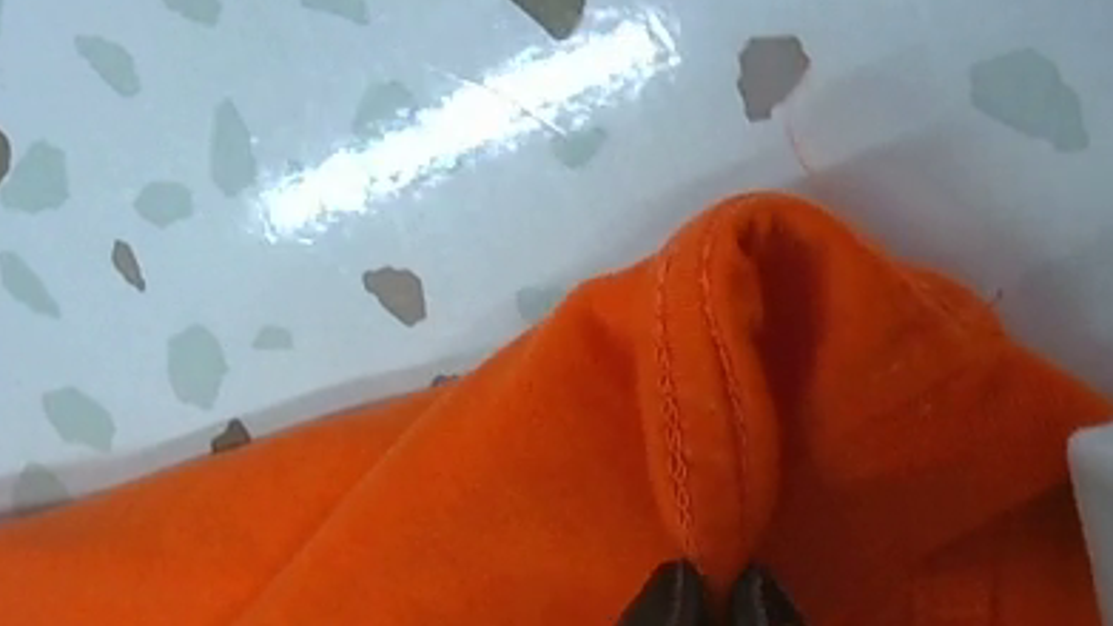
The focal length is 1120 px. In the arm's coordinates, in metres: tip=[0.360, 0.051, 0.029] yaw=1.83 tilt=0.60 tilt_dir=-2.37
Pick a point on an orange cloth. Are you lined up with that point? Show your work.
Orange cloth: pixel (357, 587)
Going straight down, the gripper lands at: (759, 533)
Offset right in the image: about -0.055 m
Offset up in the image: about -0.008 m
Image right, in the arm's axes = (cos(yaw), sin(yaw)) = (cos(1.83), sin(1.83)) = (-0.256, 0.967)
Image up, in the arm's axes = (-sin(yaw), cos(yaw)) = (-0.967, -0.256)
Move = offset right * image right + offset up * image up = -0.055 * (-0.256, 0.967) + (-0.008) * (-0.967, -0.256) = (0.022, -0.051) m
New position = tip + move = (0.360, 0.051) + (0.022, -0.051) = (0.382, 0.000) m
Distance to move = sqrt(0.022^2 + (-0.051)^2) = 0.056 m
Lined up (within 0.02 m)? 0.056 >= 0.02, so no
